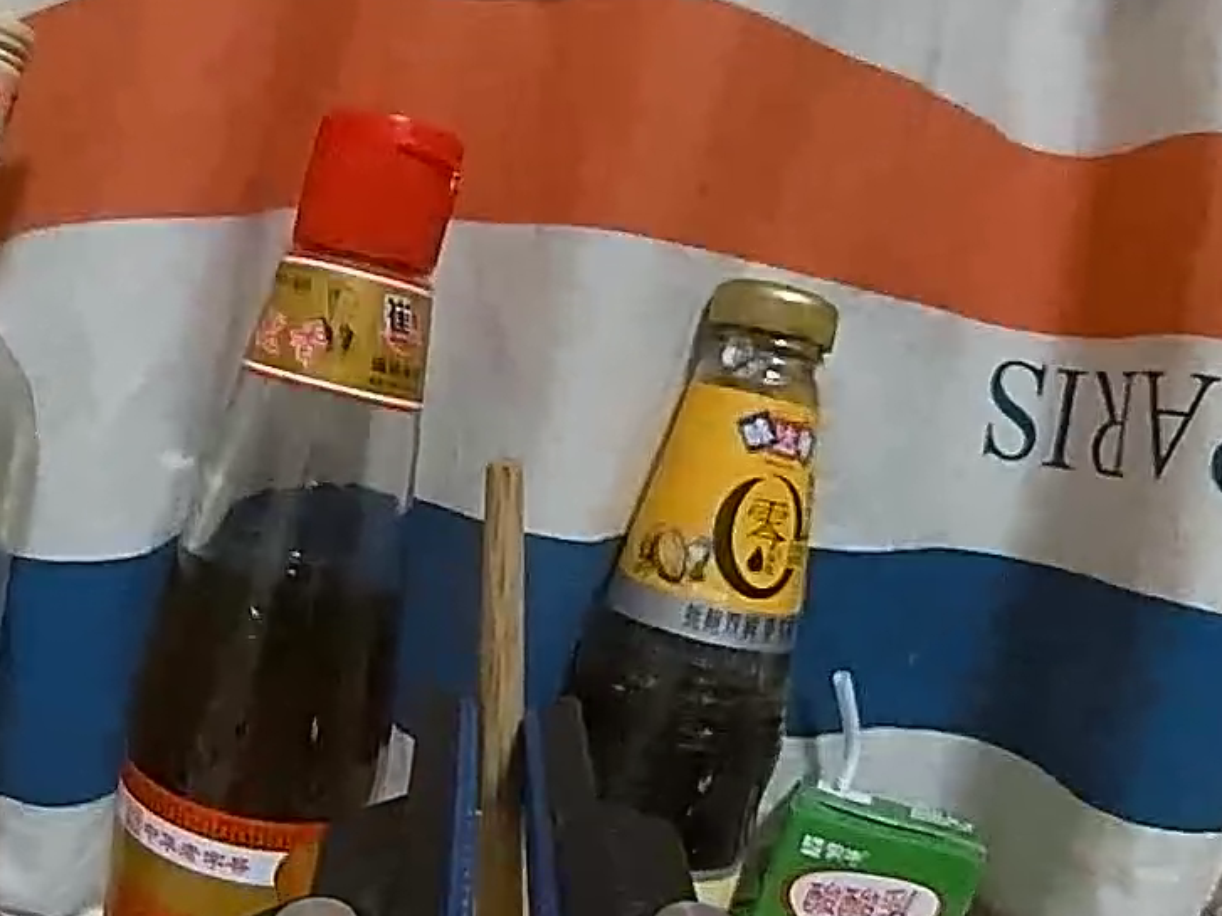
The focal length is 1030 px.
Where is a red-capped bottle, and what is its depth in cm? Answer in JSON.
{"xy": [271, 659], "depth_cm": 22.0}
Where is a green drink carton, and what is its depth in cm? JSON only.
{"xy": [869, 888], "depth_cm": 27.4}
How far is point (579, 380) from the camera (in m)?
0.255
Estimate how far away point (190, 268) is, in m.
0.223
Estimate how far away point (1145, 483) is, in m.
0.262
